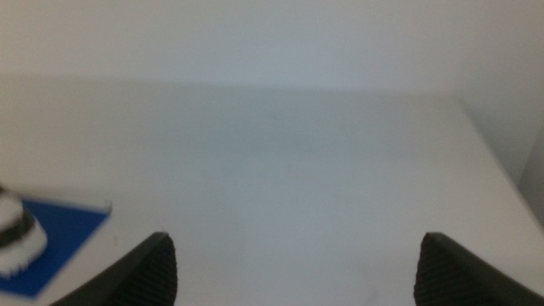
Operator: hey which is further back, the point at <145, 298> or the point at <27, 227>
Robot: The point at <27, 227>
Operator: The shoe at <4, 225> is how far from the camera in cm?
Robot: 31.1cm
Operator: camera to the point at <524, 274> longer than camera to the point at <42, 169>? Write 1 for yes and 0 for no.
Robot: 0
